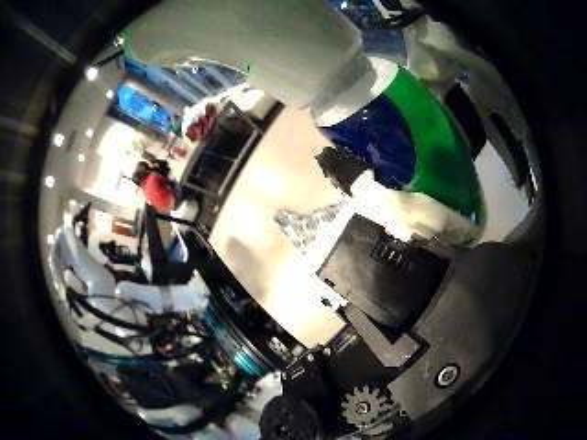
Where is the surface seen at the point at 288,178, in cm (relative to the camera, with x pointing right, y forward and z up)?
(-1.2, 44.2, 12.2)

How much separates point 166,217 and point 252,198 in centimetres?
112.6

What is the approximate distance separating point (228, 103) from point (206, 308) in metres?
1.596

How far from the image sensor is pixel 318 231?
33.0 centimetres

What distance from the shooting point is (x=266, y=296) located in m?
0.383

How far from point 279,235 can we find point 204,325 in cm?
49.9

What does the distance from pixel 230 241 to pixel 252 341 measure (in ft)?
1.179

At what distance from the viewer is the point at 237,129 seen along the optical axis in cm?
198.1

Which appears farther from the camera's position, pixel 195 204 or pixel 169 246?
pixel 195 204

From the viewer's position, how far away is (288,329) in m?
0.327

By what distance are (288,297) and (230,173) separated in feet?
4.886

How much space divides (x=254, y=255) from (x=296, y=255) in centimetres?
15.1

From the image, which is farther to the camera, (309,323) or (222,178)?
(222,178)

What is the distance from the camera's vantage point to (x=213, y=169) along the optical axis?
1.972 meters

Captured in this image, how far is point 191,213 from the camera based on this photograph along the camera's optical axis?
1736 millimetres

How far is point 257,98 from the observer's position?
136.5cm

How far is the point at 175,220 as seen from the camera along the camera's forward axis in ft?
3.503

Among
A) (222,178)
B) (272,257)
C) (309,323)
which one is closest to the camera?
(309,323)

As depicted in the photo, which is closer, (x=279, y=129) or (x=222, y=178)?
(x=279, y=129)

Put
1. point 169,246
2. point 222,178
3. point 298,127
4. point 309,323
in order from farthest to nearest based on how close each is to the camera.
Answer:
point 222,178 > point 169,246 > point 298,127 > point 309,323

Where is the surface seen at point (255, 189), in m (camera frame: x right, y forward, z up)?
(-0.135, 0.500, 0.099)

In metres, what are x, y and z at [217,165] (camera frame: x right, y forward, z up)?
(-1.170, 1.940, 0.790)

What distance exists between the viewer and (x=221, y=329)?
0.366 m
